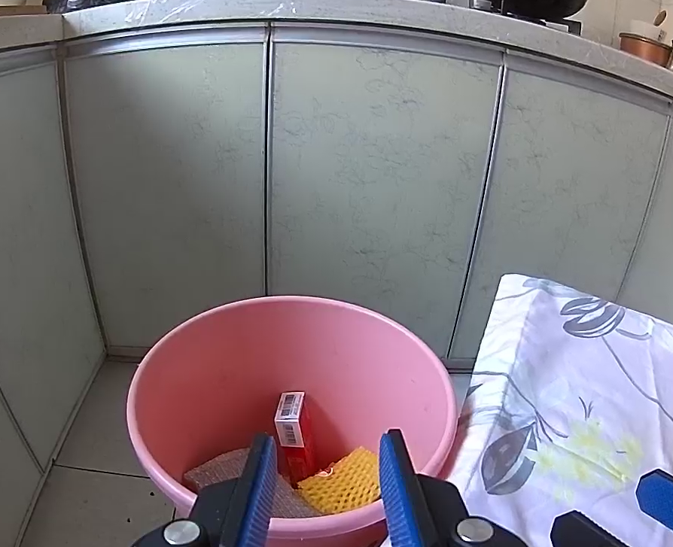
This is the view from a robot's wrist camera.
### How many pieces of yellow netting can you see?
There is one piece of yellow netting.

### Estimate how far from the lens the red box at pixel (293, 433) is. Reply in plain English.
That's 40.5 centimeters.

### Which sits in front relative to the camera, the pink bucket at pixel (214, 361) or the spot at (506, 450)? Reply in plain English.
The spot at (506, 450).

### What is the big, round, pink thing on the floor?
A plastic tub

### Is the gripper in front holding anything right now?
No, nothing

